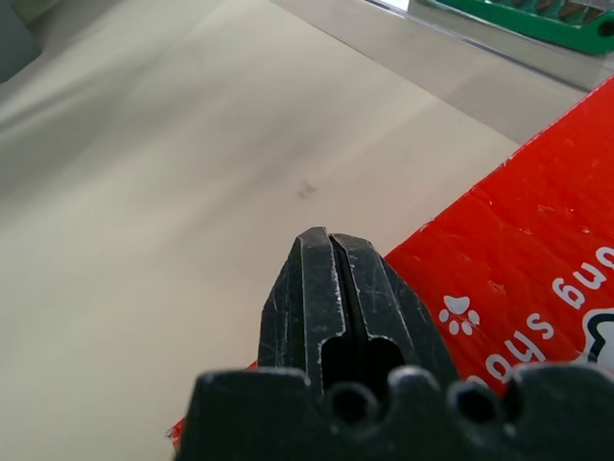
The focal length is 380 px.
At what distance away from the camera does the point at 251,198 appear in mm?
202

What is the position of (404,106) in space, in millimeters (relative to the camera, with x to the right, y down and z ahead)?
(63, -77, 233)

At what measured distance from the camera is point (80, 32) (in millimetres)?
292

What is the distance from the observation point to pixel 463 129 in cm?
22.0

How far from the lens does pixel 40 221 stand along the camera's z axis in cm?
20.4

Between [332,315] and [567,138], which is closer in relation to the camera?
[332,315]

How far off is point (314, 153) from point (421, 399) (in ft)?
0.573

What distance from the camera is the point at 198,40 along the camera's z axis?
0.280m

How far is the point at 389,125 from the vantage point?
224mm

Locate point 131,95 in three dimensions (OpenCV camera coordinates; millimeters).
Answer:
(-115, -91, 253)

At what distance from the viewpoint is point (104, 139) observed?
234 mm

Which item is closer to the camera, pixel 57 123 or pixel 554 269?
pixel 554 269

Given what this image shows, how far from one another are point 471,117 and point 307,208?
0.385ft

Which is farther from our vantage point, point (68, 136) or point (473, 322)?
point (68, 136)

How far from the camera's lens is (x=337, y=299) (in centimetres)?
6.7

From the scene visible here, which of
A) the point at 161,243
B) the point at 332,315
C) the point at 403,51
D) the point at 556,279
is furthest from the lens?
the point at 403,51

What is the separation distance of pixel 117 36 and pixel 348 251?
300 mm

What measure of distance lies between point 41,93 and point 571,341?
321mm

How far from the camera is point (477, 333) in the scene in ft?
0.316

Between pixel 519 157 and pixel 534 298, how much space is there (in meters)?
0.048

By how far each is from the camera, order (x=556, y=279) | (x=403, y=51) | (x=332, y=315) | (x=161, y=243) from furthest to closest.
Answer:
(x=403, y=51) > (x=161, y=243) > (x=556, y=279) > (x=332, y=315)

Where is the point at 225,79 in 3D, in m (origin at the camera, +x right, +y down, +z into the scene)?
(-0.052, -0.103, 0.256)

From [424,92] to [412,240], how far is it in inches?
6.19
